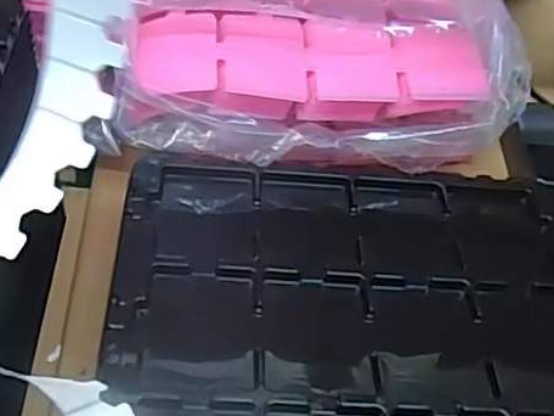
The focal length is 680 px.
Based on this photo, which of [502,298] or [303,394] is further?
[502,298]

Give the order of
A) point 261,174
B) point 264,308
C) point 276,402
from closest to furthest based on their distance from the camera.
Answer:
point 276,402 → point 264,308 → point 261,174

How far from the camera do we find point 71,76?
25.0 cm

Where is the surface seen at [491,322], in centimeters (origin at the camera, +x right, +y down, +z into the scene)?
(16.0, 8.5, 52.0)

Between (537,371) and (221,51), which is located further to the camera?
(221,51)

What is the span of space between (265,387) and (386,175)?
0.231 meters

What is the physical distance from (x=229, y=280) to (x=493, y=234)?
0.756 ft

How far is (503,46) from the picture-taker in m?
0.623

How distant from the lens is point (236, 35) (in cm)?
61.6

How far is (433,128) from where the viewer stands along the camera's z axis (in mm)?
596

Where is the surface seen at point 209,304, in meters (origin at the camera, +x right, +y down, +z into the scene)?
(-0.049, 0.070, 0.504)

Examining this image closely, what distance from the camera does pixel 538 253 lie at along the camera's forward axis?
573 mm

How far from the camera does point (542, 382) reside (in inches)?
19.16

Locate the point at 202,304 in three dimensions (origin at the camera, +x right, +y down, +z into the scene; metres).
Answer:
(-0.055, 0.070, 0.503)

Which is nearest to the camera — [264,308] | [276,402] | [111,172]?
[276,402]

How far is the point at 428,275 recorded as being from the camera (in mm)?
540

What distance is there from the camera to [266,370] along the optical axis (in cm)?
46.5

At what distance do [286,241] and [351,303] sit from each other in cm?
7.2

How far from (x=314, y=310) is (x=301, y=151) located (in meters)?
0.140

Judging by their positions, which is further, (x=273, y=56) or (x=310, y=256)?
(x=273, y=56)

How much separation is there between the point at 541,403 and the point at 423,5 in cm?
37.2

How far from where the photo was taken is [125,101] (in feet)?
1.959

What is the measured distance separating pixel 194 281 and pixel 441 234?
21.3 cm
